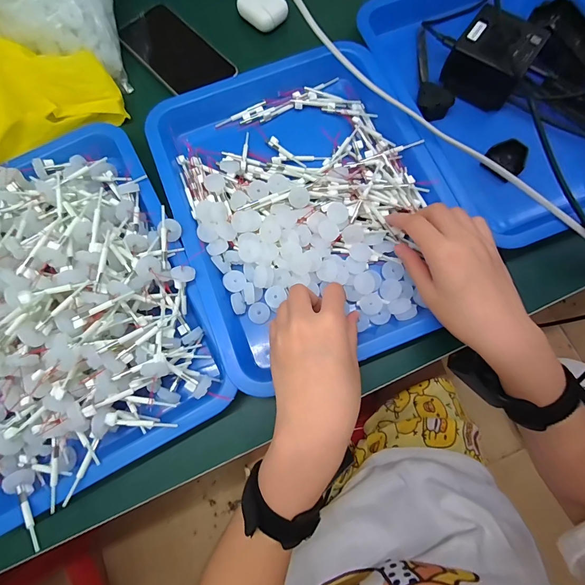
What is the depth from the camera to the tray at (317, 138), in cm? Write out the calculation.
Opposite edges: (263, 67), (367, 359)
True size across the line of sight ~ 31.9 cm
Size in the image = sqrt((367 - 263)**2 + (359 - 67)**2) = 310 px
Focal length ~ 340 px
Depth = focal length * true size / size in the image = 340 * 31.9 / 310 = 35.0 cm
